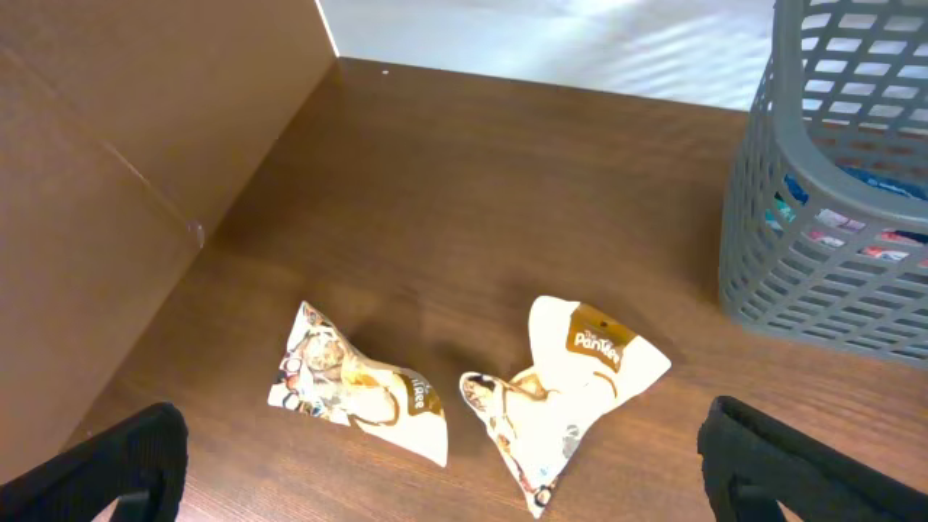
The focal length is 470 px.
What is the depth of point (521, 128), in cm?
70.7
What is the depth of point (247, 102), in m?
0.687
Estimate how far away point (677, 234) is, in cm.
58.4
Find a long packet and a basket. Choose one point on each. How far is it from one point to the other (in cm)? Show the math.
Long packet: at (601, 364), depth: about 47.0 cm
Basket: at (822, 263), depth: about 34.2 cm
Difference in the image plane: about 16.2 cm
Depth difference = 47.0 - 34.2 = 12.8 cm
Distance = sqrt(difference in the image plane^2 + depth difference^2) = sqrt(16.2^2 + 12.8^2) = 20.6 cm
